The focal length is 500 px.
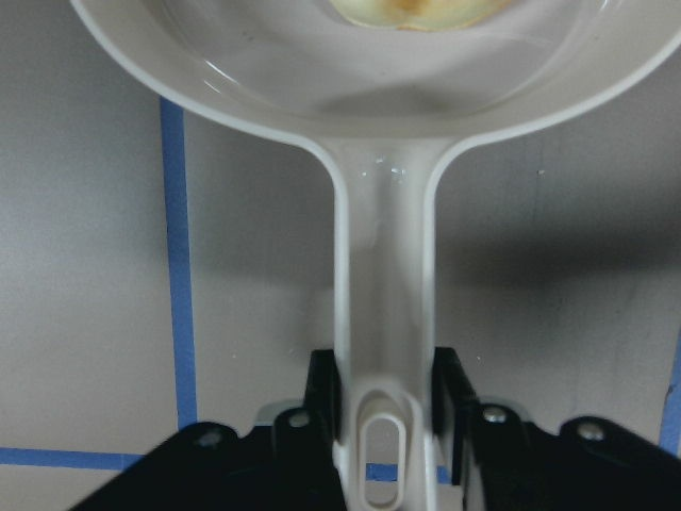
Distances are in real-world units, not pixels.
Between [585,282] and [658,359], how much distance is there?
0.054 m

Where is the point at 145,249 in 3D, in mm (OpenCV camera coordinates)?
(-93, -2, 227)

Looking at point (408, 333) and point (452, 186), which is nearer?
point (408, 333)

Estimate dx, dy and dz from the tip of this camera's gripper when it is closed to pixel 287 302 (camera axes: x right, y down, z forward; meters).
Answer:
(-0.040, -0.016, 0.072)

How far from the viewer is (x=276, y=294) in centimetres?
23.1

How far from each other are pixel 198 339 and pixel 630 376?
207 millimetres

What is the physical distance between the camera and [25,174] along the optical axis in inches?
8.69

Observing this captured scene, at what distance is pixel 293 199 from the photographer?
0.725ft

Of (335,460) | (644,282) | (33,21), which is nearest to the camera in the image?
(335,460)

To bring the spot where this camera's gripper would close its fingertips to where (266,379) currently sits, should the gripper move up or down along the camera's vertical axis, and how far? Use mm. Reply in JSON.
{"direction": "down", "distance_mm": 22}

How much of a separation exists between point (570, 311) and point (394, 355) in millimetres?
116

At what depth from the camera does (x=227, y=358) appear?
0.783ft

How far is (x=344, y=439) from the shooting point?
0.496 ft

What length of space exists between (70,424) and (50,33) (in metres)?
0.183

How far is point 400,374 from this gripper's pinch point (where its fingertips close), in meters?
0.007

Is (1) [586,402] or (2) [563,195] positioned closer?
(2) [563,195]

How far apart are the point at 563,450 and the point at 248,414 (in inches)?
6.86

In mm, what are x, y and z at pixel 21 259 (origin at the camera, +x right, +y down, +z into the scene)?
(-152, 2, 230)

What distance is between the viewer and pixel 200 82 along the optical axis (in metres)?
0.192

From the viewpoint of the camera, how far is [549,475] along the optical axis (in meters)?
0.087

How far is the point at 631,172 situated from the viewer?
8.48 inches

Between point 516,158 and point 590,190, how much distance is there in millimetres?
36

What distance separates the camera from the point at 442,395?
134mm

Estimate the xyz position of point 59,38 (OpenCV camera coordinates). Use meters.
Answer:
(-0.122, -0.090, 0.207)

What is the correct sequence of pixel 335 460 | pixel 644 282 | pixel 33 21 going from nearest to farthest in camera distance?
pixel 335 460 → pixel 33 21 → pixel 644 282

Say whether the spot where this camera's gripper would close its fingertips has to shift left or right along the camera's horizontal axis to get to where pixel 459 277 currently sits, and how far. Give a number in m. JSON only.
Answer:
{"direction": "right", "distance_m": 0.039}

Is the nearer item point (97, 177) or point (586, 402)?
point (97, 177)
